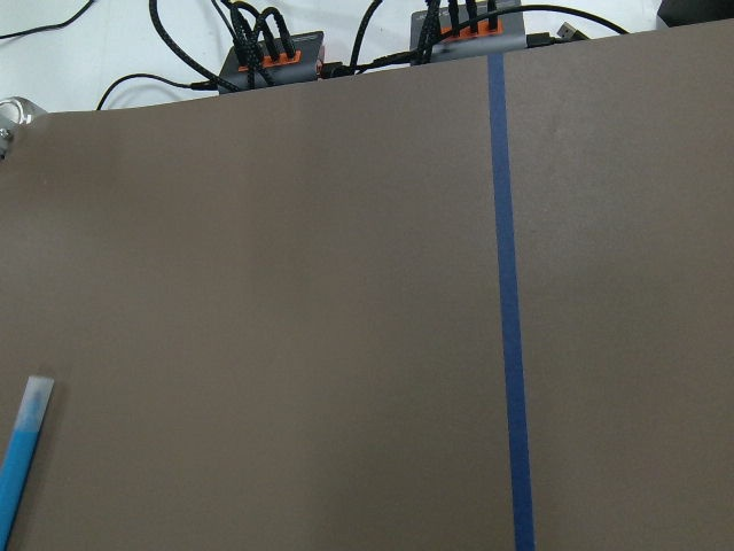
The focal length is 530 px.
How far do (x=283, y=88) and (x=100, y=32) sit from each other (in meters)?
0.33

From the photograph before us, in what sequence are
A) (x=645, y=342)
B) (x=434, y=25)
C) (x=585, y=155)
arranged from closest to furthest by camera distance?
(x=645, y=342) → (x=585, y=155) → (x=434, y=25)

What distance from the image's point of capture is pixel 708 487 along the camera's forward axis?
0.27 meters

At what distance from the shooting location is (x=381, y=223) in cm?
33.9

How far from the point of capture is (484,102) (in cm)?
34.1

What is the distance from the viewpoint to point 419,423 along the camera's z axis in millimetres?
307

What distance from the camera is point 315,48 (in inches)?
18.57

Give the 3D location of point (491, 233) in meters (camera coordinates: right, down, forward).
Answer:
(0.076, -0.024, 0.322)

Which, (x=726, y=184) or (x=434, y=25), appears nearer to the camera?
(x=726, y=184)

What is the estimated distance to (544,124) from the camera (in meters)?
0.33

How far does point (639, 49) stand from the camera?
1.072ft

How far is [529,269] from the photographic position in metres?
0.31

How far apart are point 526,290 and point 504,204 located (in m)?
0.06

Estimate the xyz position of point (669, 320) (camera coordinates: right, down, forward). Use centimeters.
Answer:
(16.6, 2.6, 29.0)

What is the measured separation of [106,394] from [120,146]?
0.18 m

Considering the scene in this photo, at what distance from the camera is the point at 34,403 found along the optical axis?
357mm

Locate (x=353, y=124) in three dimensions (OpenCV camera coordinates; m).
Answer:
(-0.009, -0.101, 0.359)

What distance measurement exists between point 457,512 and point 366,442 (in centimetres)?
6.3

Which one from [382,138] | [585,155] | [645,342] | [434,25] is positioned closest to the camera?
[645,342]

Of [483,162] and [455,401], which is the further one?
[483,162]

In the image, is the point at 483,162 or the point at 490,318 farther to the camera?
the point at 483,162

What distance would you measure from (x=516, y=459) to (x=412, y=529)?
70 millimetres

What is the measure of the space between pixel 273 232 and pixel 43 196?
0.633ft
